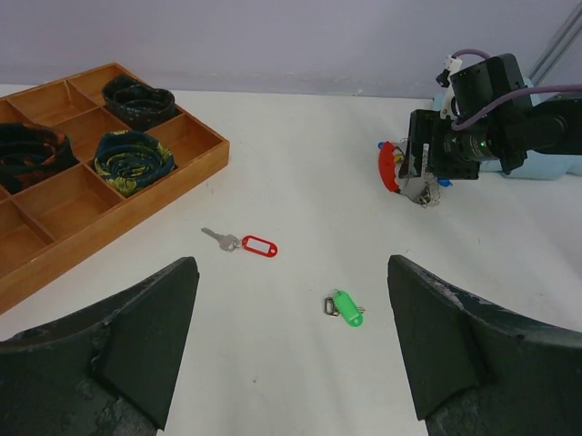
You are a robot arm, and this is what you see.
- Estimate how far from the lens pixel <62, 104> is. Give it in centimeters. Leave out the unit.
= 52.5
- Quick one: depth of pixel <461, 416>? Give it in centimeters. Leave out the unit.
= 8.3
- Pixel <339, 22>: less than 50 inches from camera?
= Yes.
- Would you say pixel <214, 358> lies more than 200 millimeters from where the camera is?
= Yes.
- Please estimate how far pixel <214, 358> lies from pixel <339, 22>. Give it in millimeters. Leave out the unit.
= 594
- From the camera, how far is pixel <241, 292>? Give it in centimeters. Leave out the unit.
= 42.3
